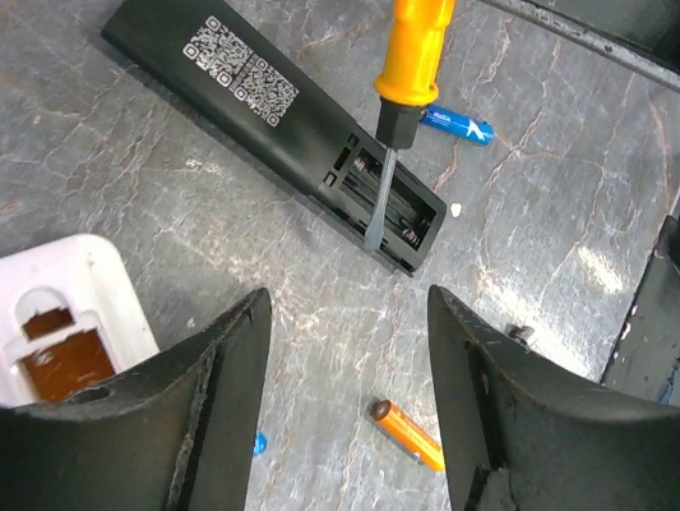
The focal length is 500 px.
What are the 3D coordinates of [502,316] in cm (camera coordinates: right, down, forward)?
(8.4, 3.1, 25.8)

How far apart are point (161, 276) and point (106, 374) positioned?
0.039 meters

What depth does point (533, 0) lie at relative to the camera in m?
0.119

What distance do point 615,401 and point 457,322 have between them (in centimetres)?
4.8

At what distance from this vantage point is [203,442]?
0.281ft

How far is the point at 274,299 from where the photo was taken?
0.646ft

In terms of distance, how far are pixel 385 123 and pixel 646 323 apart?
26.8 centimetres

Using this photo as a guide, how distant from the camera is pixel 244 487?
4.71 inches

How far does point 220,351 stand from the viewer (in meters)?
0.099

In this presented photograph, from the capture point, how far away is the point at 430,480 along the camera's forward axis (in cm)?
23.1

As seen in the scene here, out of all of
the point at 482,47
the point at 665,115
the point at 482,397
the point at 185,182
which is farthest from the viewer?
the point at 665,115

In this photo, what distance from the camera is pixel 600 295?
11.84 inches

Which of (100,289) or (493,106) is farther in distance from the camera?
(493,106)

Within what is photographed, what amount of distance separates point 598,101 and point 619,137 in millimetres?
29

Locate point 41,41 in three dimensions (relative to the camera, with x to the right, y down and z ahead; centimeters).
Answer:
(-9.6, -6.9, 16.0)

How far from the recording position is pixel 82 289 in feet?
0.476

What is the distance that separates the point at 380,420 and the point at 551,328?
0.409 feet

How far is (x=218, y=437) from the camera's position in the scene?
9.5 cm

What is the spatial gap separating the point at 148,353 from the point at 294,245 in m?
0.069

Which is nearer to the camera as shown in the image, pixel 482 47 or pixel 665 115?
pixel 482 47

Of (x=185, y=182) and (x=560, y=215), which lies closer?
(x=185, y=182)

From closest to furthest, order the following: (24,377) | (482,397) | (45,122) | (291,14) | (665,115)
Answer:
(482,397)
(24,377)
(45,122)
(291,14)
(665,115)

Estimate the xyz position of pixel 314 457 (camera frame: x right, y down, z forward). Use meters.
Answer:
(-0.010, 0.081, 0.203)
